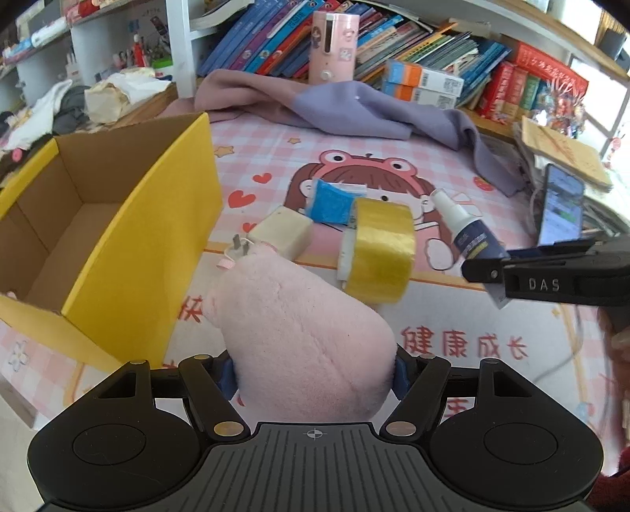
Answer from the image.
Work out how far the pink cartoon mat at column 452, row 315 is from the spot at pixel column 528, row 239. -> Best guess: 7.9 inches.
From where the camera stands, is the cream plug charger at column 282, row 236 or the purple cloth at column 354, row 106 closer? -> It looks like the cream plug charger is nearer.
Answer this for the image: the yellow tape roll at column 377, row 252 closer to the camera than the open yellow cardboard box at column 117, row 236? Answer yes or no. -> No.
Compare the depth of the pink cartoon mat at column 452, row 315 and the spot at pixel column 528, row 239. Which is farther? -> My answer is the spot at pixel column 528, row 239.
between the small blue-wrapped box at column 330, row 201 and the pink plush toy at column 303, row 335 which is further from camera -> The small blue-wrapped box sits farther back.
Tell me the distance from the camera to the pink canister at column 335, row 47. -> Close to 15.4 inches.
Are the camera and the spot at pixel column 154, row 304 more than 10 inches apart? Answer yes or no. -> No.
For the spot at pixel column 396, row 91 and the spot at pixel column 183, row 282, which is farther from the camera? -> The spot at pixel column 396, row 91 is the more distant one.
